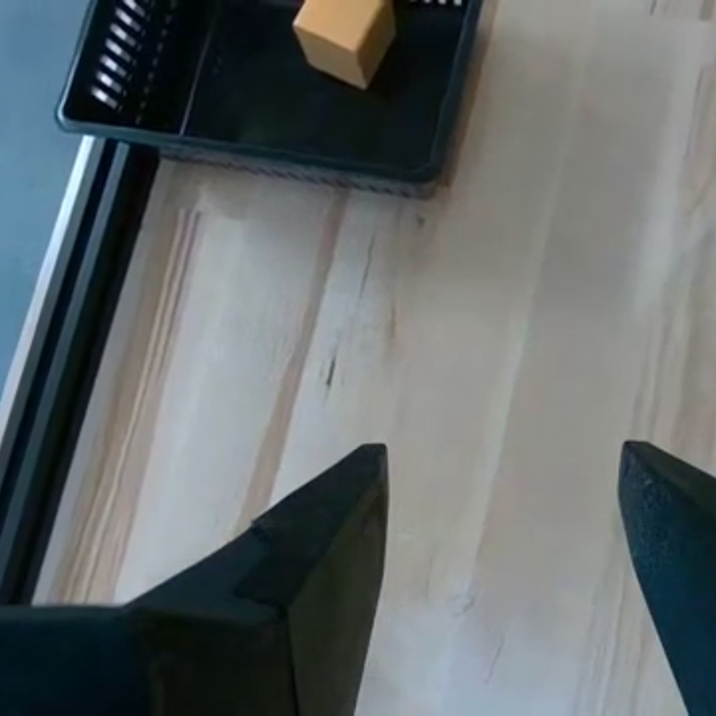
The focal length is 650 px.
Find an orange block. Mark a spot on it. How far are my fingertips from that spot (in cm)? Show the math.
Where the fingertips would meet: pixel (514, 476), depth ≈ 11.0 cm
Orange block: pixel (343, 32), depth ≈ 25.5 cm
Ahead = object depth − fingertip depth = 25.5 − 11.0 = 14.5 cm
Right of the fingertips ≈ -5.4 cm
Down from the fingertips ≈ -15.1 cm
Distance = √(ahead² + right² + down²) = √(14.5² + (-5.4)² + (-15.1)²) = 21.6 cm
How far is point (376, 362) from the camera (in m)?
0.266
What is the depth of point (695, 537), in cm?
7.9
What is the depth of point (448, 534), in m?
0.251
